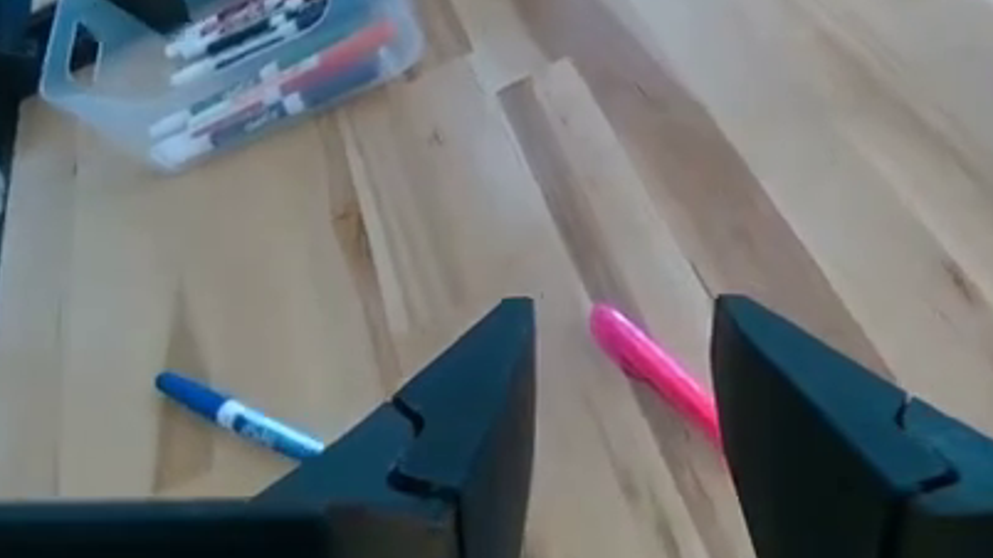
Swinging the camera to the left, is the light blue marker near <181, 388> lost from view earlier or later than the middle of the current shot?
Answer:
Later
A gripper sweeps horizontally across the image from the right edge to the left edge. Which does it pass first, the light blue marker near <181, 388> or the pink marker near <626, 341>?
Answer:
The pink marker
